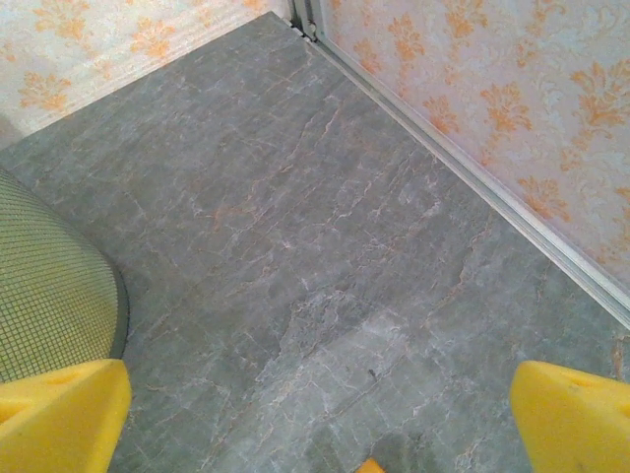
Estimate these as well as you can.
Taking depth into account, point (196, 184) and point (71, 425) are 13.6 inches apart.
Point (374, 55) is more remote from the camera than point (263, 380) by 7.5 inches.
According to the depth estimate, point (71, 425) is 2.9 inches from the camera.
